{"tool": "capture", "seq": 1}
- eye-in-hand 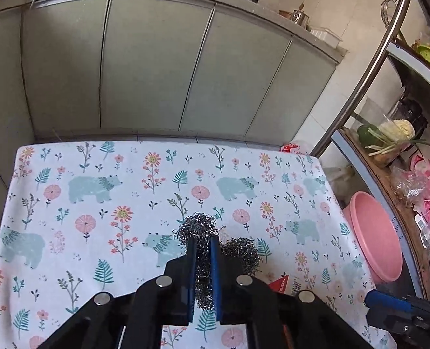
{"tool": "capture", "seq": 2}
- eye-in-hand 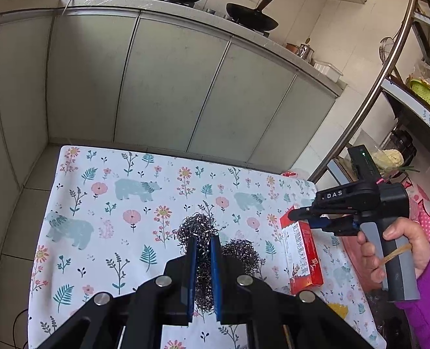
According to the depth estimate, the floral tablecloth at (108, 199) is 22.9cm from the camera.
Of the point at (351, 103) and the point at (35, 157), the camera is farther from the point at (351, 103).
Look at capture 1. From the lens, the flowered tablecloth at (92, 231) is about 16.5cm away.
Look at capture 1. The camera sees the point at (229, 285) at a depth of 7.2cm.
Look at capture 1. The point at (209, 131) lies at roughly 109.1cm from the camera.
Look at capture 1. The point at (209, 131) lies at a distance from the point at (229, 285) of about 105.9cm.
